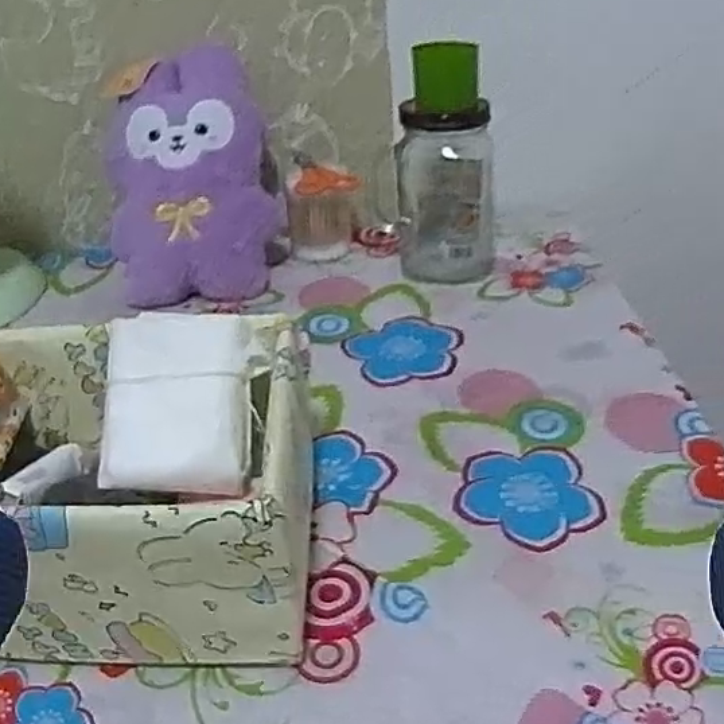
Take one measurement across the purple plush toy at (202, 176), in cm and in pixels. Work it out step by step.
Physical size ≈ 12.7 cm
Opposite edges: (112, 178), (264, 175)
Size in pixels = √((264 - 112)² + (178 - 175)²) = 152 px
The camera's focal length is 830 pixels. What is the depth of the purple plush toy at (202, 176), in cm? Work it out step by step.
Depth = focal length · physical size / size in pixels = 830 · 12.7 / 152 = 69.3 cm
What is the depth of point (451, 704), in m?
0.312
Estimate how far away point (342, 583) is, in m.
0.382
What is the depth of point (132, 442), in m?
0.372
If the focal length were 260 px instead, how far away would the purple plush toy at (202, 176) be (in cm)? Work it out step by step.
Depth = focal length · physical size / size in pixels = 260 · 12.7 / 152 = 21.7 cm
